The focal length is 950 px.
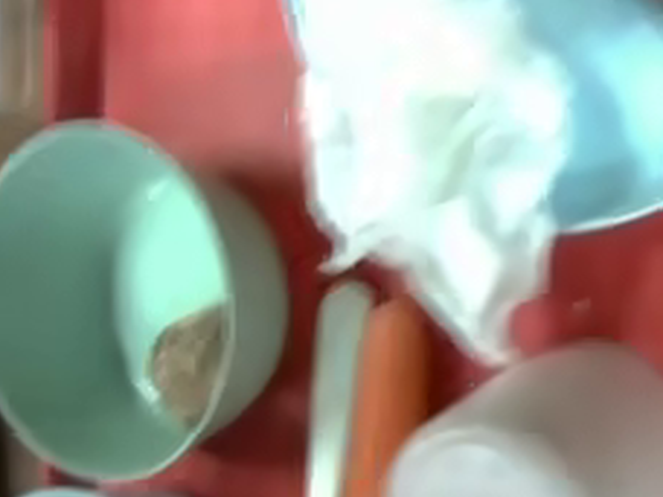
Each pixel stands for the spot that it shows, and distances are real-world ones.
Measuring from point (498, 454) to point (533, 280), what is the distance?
6.6 cm

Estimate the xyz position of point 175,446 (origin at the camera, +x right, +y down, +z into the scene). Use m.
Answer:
(-0.054, 0.071, 0.355)

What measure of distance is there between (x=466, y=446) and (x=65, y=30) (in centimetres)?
25.0

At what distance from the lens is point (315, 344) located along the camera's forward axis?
338 millimetres

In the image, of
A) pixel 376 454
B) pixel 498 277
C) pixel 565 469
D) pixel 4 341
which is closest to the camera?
pixel 565 469

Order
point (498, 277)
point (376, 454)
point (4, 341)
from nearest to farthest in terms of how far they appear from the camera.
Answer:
point (498, 277) → point (376, 454) → point (4, 341)

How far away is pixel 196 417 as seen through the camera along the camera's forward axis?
1.119 feet

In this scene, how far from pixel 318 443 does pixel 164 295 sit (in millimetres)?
91

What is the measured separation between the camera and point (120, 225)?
0.388 metres

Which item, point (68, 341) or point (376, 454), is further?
point (68, 341)

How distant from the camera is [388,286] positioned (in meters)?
0.329

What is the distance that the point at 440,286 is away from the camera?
26.7cm

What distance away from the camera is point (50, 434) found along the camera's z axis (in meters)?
0.368

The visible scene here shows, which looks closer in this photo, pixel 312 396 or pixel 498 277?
pixel 498 277

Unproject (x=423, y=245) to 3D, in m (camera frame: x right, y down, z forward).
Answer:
(0.026, -0.001, 0.267)

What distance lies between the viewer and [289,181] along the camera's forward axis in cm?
35.2

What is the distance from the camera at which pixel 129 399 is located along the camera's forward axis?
389 millimetres

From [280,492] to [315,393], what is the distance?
0.048 m

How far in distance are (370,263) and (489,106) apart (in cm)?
8.4

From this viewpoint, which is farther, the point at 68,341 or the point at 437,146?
the point at 68,341

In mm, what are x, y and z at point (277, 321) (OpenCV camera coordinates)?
(-17, 25, 338)

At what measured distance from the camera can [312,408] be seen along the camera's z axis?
334 millimetres

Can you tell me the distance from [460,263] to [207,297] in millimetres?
133
